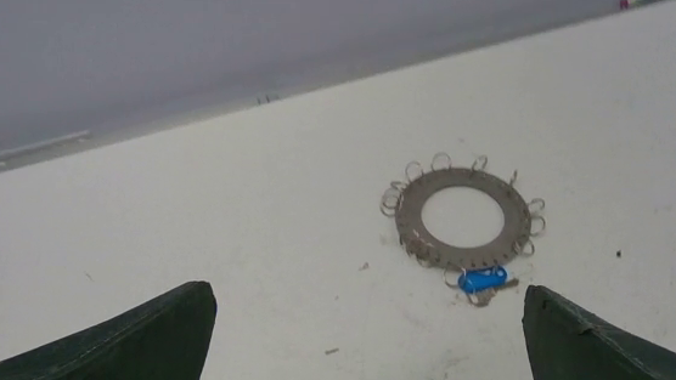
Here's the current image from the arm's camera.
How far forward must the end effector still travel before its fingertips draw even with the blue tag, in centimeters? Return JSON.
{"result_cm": 19.9}
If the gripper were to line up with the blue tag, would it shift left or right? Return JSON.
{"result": "right"}
